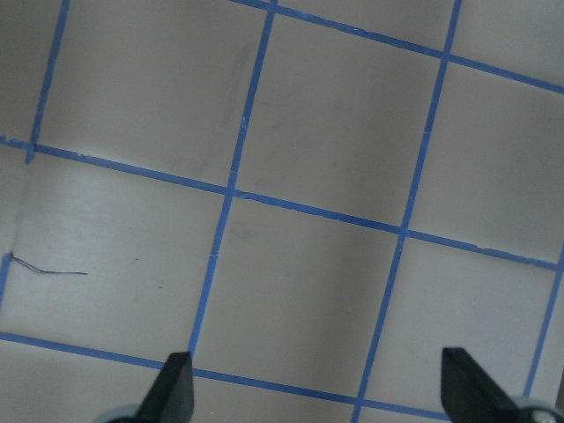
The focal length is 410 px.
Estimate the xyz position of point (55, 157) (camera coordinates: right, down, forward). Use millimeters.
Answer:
(-281, -67, 504)

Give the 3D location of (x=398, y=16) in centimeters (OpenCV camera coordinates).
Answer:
(15.1, -25.6, 53.6)

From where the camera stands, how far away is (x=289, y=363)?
1.801 ft

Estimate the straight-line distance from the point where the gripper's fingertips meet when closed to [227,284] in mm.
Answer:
386

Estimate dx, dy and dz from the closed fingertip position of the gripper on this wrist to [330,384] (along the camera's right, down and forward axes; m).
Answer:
(0.051, 0.177, 0.396)

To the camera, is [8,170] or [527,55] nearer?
[8,170]

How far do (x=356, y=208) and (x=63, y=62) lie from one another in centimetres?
40.9

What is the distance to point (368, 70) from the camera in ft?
1.761

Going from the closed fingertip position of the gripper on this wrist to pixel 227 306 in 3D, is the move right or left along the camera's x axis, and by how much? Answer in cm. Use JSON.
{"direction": "left", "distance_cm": 8.5}

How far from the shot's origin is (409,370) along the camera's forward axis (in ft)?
1.858

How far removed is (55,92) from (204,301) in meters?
0.317

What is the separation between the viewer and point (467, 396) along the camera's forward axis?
0.124 m

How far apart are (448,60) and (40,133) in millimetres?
531

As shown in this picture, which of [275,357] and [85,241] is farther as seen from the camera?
[275,357]

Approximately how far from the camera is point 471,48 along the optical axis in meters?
0.549

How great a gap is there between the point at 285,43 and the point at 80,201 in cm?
32.5

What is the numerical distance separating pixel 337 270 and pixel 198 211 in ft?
0.648

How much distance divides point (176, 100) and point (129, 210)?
150 millimetres

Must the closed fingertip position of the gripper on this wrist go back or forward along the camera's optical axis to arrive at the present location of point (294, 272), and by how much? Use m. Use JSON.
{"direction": "forward", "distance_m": 0.382}

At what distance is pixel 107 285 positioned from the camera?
0.519 m

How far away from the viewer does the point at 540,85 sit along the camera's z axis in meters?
0.561

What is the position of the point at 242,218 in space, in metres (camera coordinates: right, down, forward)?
(-0.053, 0.010, 0.532)

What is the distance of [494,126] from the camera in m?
0.558

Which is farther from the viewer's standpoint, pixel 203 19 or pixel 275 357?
pixel 275 357

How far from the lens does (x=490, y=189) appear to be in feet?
1.847
